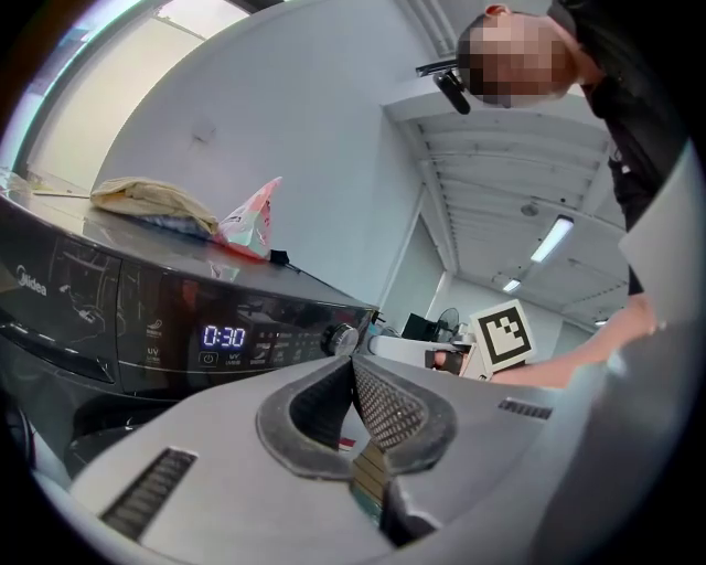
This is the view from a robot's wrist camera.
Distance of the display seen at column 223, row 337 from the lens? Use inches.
around 5.2 in
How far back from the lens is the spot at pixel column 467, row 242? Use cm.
around 310.6 cm
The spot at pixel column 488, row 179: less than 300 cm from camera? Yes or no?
yes
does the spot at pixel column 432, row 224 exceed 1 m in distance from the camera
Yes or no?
yes
